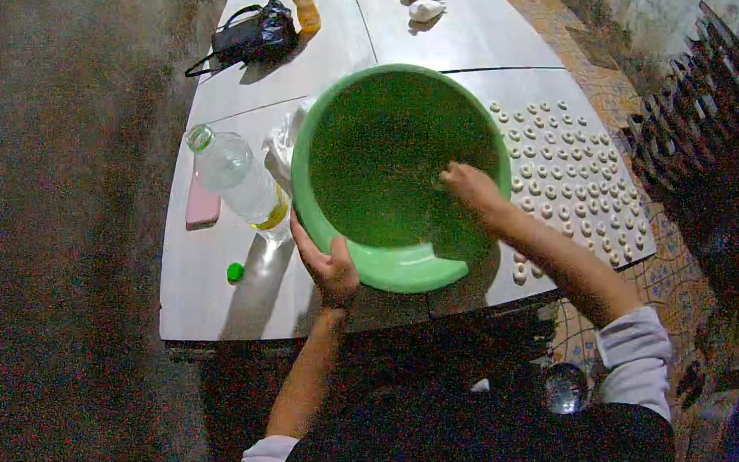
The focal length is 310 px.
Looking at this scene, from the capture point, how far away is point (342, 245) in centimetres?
34.9

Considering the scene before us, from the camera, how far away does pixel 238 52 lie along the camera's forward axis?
0.692 metres

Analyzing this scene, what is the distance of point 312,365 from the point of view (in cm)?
34.9

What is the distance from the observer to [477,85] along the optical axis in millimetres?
587

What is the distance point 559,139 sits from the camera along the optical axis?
51.2cm

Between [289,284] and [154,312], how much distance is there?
29.3cm

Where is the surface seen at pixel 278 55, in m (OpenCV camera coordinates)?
(-0.229, -0.451, 0.674)

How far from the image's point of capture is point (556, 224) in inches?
18.10

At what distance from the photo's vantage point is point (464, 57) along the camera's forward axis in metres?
0.628

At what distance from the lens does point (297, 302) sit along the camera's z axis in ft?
1.547

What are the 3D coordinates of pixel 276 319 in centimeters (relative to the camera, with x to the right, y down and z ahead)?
(-14.7, 14.2, 46.5)

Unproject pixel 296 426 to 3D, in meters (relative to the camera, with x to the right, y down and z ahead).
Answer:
(-0.094, 0.263, 0.344)

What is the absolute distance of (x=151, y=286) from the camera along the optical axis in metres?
0.486
